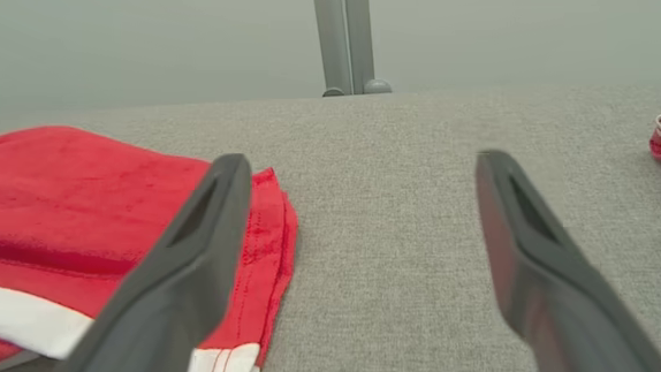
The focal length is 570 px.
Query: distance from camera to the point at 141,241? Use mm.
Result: Around 284 millimetres.
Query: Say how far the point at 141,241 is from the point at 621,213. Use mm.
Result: It comes to 251 millimetres.
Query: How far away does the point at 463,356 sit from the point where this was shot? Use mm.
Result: Close to 246 millimetres.
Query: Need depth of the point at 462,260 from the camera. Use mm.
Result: 289 millimetres from the camera.
